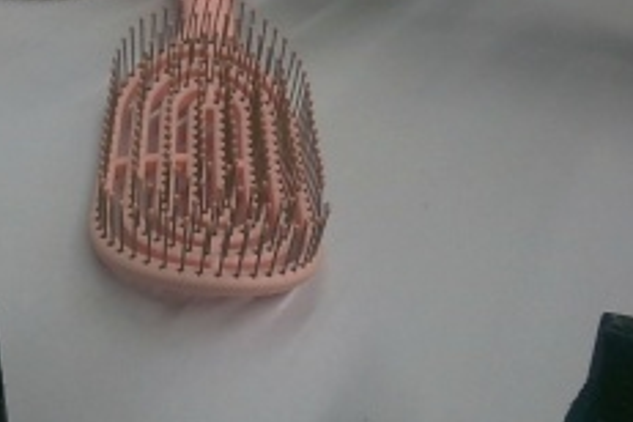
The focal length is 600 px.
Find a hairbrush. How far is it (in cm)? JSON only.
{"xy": [212, 157], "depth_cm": 19.8}
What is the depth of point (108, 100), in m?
0.210
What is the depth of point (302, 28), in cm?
29.4
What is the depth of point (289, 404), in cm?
15.9
